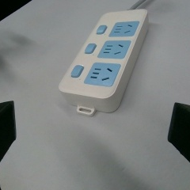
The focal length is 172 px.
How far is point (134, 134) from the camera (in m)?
0.168
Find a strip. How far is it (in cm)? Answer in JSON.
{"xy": [106, 59], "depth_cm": 20.5}
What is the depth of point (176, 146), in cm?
9.1
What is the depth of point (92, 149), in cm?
17.4
